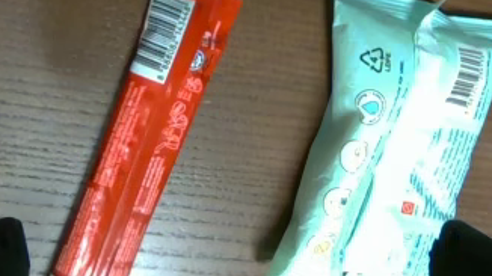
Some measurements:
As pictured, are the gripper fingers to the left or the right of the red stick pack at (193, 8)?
right
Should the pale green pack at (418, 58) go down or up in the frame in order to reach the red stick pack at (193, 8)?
up
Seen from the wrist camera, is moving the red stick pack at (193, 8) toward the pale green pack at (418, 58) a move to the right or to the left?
right
